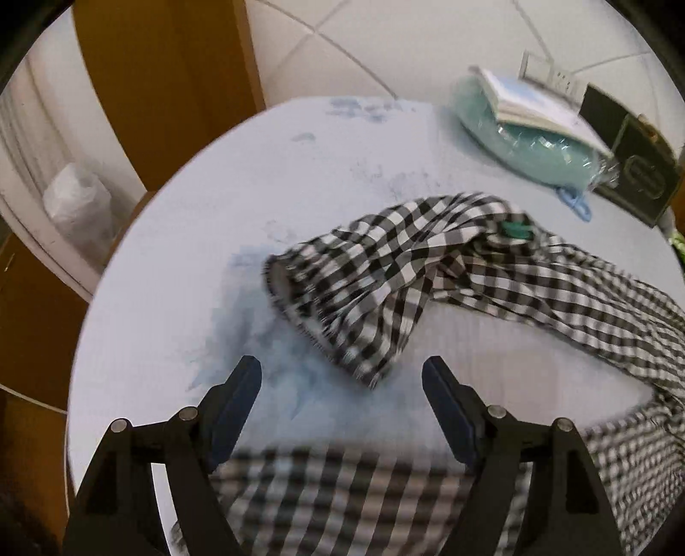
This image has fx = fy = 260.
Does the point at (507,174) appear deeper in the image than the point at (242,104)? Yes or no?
No.
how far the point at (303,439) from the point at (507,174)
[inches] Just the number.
15
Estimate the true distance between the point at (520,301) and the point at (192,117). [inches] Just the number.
26
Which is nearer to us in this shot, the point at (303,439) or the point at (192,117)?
point at (303,439)
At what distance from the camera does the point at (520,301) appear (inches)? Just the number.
7
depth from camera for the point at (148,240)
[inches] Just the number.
10
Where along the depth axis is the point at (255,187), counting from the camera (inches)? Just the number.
11
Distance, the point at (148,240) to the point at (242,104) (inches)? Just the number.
15
